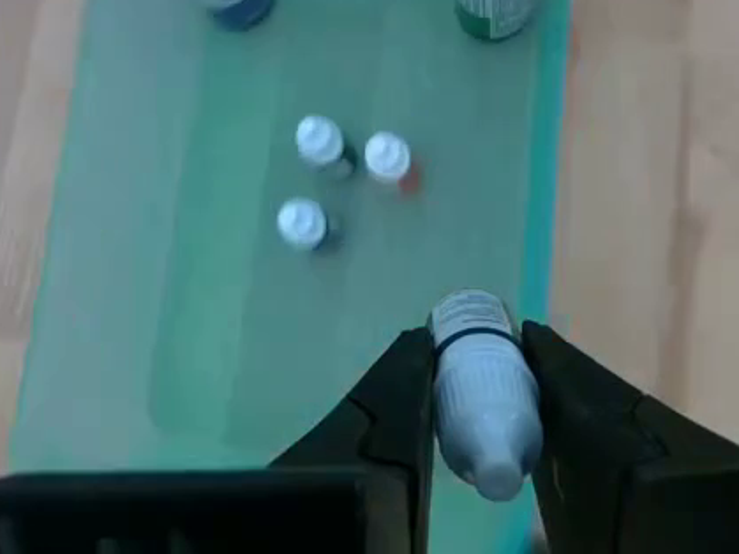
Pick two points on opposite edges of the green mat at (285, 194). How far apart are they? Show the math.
Actual size ≈ 24.9 cm
Edge pixels: (56, 180), (553, 211)
Size in the image = √((553 − 56)² + (211 − 180)²) = 498 px
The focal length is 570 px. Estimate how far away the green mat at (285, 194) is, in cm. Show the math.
Depth = focal length × actual size / size in the image = 570 × 24.9 / 498 = 28.5 cm
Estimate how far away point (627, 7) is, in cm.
26.6
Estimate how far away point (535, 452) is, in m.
0.081
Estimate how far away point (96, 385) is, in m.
0.273
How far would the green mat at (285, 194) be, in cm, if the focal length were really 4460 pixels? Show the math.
Depth = focal length × actual size / size in the image = 4460 × 24.9 / 498 = 223.0 cm
